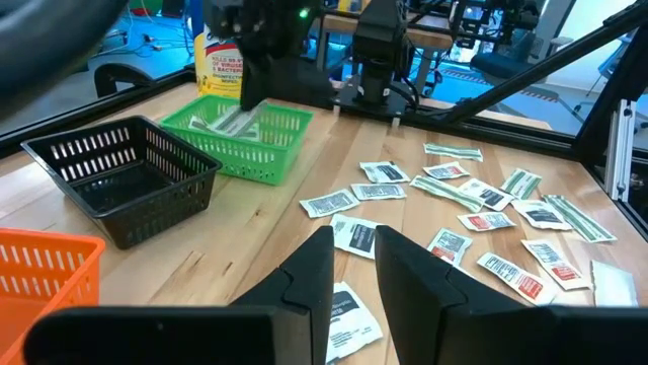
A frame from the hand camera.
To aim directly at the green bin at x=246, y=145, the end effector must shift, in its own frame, down.
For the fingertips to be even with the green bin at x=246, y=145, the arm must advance 251 millimeters.
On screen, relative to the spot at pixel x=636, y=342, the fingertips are higher.
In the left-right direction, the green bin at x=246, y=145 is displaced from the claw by 97 millimeters left.
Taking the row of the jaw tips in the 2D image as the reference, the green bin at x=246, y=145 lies above it.
